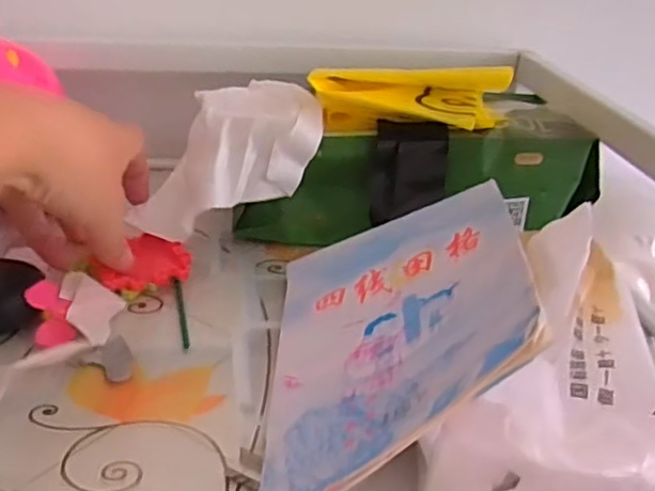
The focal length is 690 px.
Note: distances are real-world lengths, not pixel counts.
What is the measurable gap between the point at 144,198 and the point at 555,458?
291 millimetres

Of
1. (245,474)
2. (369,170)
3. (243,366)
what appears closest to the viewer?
(245,474)

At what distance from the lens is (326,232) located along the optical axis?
447 millimetres

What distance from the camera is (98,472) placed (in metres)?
0.283

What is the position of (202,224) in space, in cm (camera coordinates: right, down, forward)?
(-8.4, -1.4, 46.2)

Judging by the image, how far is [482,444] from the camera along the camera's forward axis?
0.837 ft

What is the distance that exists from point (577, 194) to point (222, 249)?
0.231m

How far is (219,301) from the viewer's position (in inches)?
15.48

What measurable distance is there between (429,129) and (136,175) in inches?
7.16

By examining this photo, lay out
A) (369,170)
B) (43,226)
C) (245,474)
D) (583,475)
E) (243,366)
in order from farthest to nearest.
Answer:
(369,170) > (43,226) > (243,366) > (245,474) > (583,475)

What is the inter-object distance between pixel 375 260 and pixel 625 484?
17.1 cm

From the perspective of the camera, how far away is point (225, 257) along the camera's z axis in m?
0.433

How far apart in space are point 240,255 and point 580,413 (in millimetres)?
234

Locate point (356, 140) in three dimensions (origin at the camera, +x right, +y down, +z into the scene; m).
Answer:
(0.018, -0.065, 0.427)

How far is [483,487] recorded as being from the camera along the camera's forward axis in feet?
0.860

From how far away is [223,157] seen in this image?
40.5 centimetres

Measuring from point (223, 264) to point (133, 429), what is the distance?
14.3 cm

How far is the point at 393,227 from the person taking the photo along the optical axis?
398 mm

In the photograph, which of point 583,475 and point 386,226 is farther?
point 386,226

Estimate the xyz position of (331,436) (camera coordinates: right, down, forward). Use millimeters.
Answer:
(2, 77, 279)

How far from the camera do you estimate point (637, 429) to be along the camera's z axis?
0.262m

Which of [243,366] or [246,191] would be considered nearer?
[243,366]

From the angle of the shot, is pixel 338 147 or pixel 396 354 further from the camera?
pixel 338 147
